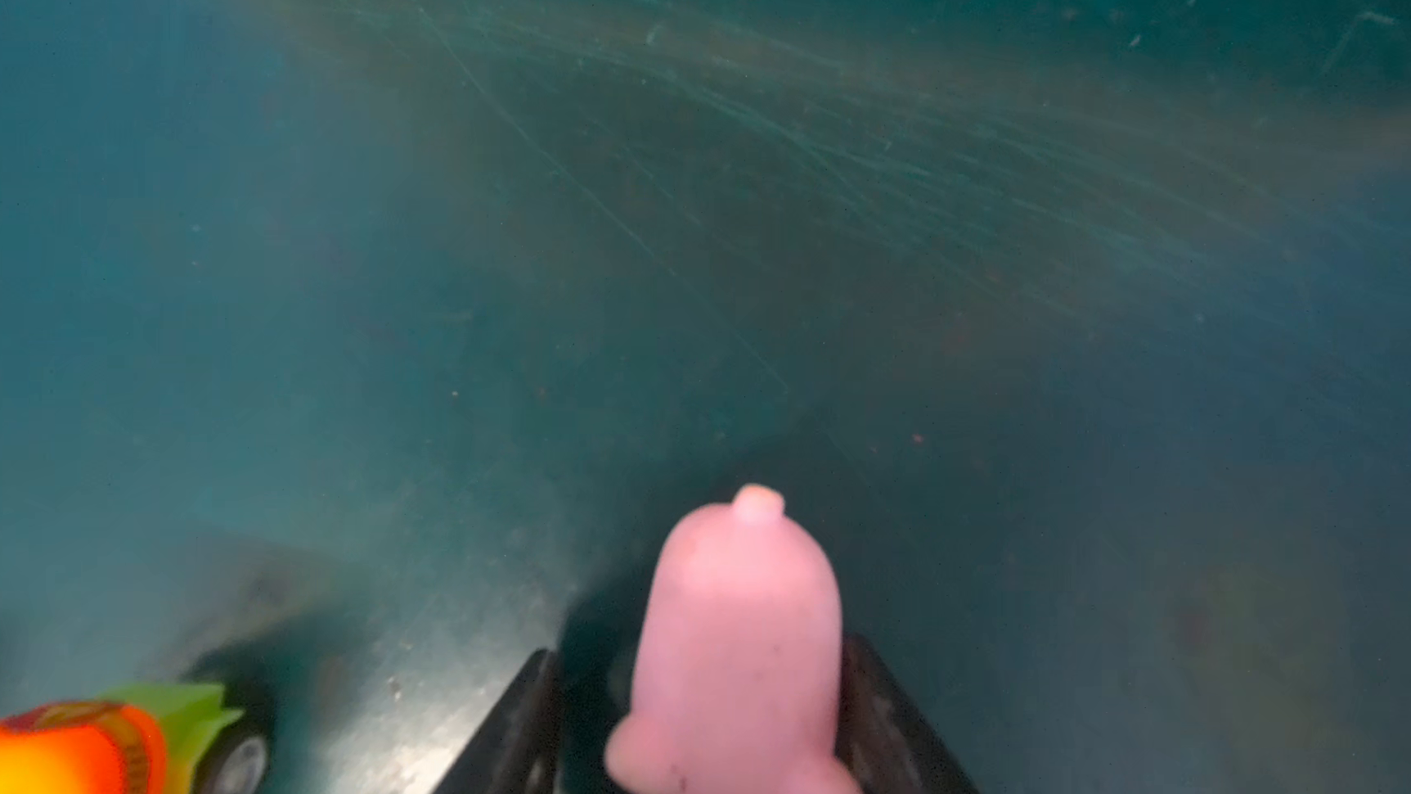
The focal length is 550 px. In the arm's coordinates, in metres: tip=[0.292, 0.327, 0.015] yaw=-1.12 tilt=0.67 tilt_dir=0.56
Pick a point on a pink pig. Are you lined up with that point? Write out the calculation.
Pink pig: at (739, 633)
Going straight down, the gripper lands at: (681, 675)
Gap right in the image ≈ 0.010 m
Gap up in the image ≈ 0.010 m
Image right, in the arm's axes = (cos(yaw), sin(yaw)) = (cos(-1.12), sin(-1.12)) = (0.436, -0.900)
Image up, in the arm's axes = (-sin(yaw), cos(yaw)) = (0.900, 0.436)
Move = gap right × image right + gap up × image up = 0.010 × (0.436, -0.900) + 0.010 × (0.900, 0.436) = (0.013, -0.005) m
New position = tip + move = (0.292, 0.327) + (0.013, -0.005) = (0.305, 0.322) m
Distance to move = √(0.013² + (-0.005)²) = 0.014 m
Lined up (within 0.02 m)? 0.014 < 0.02, so yes
